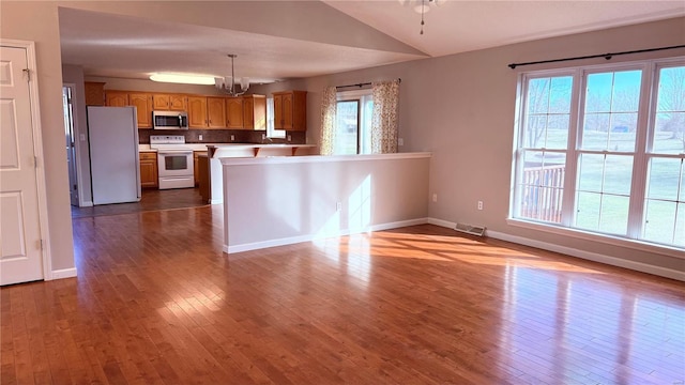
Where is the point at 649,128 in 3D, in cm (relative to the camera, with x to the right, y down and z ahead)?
(295, -61, 436)

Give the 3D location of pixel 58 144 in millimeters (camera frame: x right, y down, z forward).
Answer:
(-2478, -415, 3953)

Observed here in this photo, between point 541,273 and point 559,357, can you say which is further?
point 541,273

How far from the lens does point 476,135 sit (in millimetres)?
5883

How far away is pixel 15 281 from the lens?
392 cm

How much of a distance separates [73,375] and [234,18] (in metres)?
3.47

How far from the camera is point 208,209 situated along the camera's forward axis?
7.55 meters

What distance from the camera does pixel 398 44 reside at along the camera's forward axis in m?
5.97

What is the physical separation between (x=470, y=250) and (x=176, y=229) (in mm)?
3824

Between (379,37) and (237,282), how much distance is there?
11.7ft

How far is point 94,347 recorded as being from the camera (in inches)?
112

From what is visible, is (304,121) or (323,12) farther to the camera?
(304,121)

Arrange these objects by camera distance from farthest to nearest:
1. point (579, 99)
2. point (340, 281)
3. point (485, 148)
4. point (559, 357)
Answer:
point (485, 148)
point (579, 99)
point (340, 281)
point (559, 357)

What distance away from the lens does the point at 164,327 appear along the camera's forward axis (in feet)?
10.2

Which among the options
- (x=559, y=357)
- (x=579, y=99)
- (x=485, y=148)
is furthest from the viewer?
(x=485, y=148)

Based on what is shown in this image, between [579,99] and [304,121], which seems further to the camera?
[304,121]

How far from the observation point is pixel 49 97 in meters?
3.86

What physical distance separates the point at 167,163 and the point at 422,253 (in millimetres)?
6564

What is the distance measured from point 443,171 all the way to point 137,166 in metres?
5.51

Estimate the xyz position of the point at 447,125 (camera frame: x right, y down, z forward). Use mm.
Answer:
(1453, -922, 6246)

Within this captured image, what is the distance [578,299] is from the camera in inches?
146

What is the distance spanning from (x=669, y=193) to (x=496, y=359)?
9.35 ft

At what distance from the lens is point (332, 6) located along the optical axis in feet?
17.2
